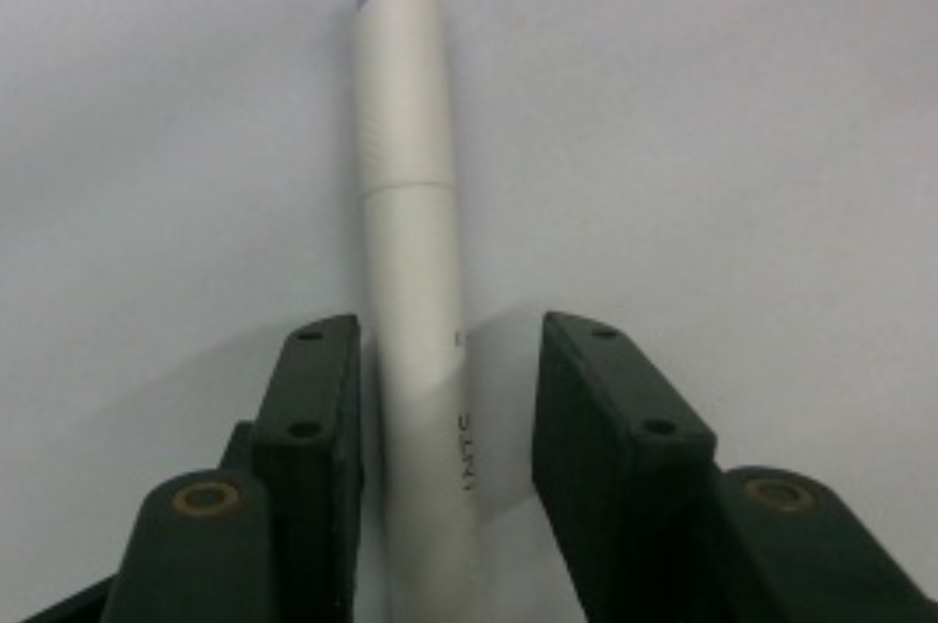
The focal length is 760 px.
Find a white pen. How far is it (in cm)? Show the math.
Position in the image: (411, 344)
Edge pixels: (382, 417), (463, 411)
Apparent span = √((463 − 382)² + (417 − 411)²) = 81 px
Actual span ≈ 1.1 cm
Depth = focal length × actual span / apparent span = 760 × 1.1 / 81 = 10.3 cm
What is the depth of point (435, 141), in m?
0.10
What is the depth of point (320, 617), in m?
0.08
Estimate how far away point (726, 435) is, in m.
0.11
